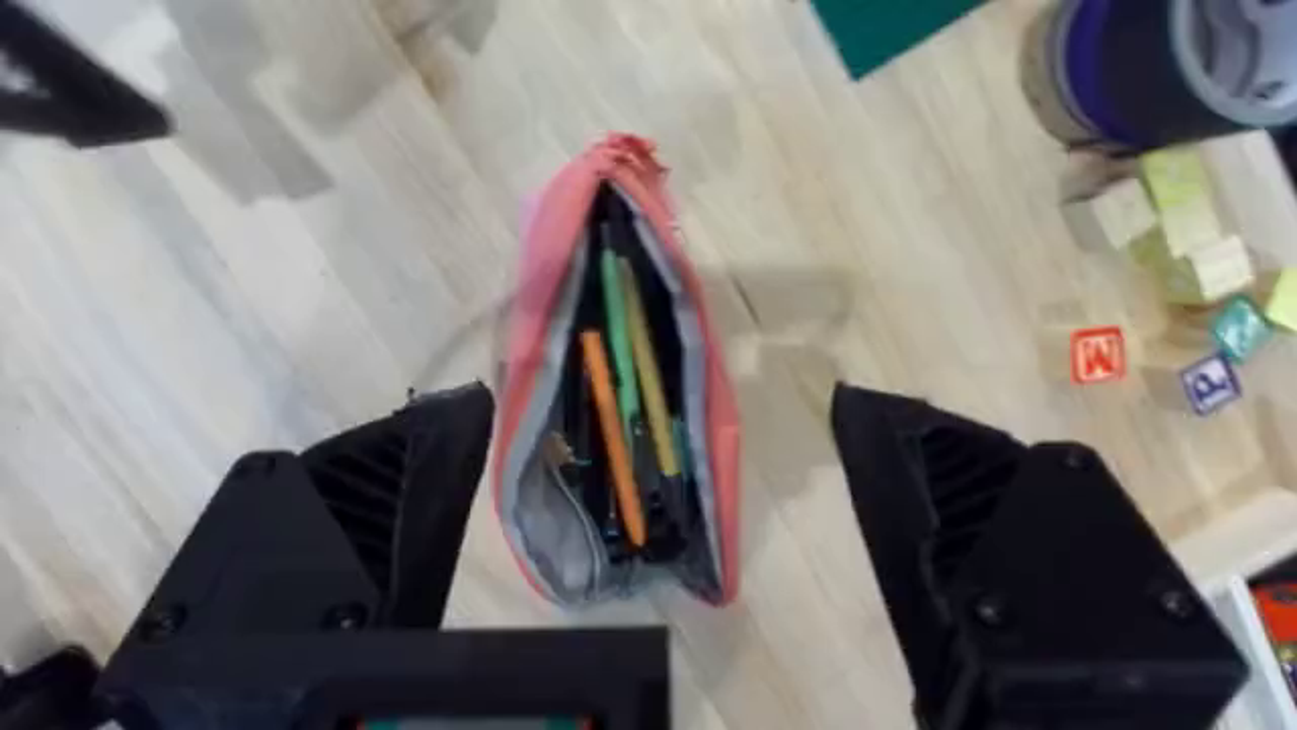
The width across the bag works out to 9.9cm.
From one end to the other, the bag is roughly 23.4cm.
